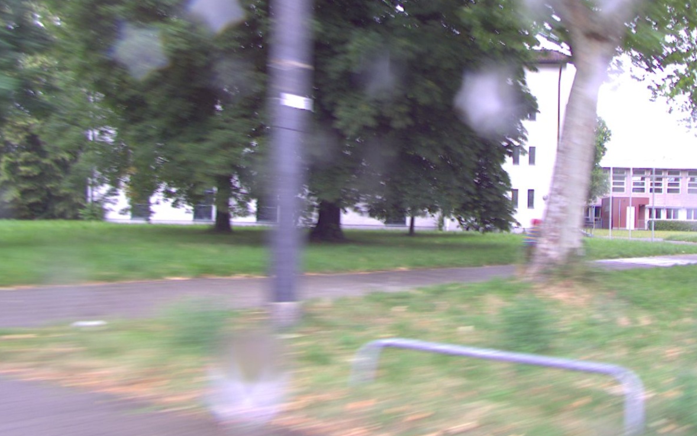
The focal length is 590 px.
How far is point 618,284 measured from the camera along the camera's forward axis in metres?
8.87

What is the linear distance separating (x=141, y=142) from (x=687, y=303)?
537 inches

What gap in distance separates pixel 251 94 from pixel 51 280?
719 centimetres

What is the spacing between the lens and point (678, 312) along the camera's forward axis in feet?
23.6

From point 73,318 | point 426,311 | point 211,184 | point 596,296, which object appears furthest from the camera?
point 211,184

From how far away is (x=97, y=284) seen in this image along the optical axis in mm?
8510

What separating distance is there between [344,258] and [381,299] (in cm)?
439

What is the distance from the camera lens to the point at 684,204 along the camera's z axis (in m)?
72.4

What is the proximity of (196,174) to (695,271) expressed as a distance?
38.0 ft

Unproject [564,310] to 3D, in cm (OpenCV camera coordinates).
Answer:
(268, 111, 701)

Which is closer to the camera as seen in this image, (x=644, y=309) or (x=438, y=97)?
(x=644, y=309)

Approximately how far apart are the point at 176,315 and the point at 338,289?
3.53 metres

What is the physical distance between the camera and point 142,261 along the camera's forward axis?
31.8ft

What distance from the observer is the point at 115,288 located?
823cm

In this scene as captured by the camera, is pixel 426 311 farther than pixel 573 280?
No

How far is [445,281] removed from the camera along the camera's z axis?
9.29 meters

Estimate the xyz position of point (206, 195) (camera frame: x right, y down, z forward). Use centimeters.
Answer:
(-355, -55, 1559)

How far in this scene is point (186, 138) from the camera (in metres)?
15.3

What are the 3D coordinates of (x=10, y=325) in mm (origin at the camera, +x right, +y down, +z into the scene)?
(-3073, 958, 5880)

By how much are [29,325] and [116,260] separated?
380 centimetres

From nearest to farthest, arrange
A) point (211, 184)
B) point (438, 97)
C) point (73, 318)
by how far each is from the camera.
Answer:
point (73, 318)
point (438, 97)
point (211, 184)

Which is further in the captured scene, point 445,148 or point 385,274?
point 445,148

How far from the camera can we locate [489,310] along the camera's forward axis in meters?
7.06
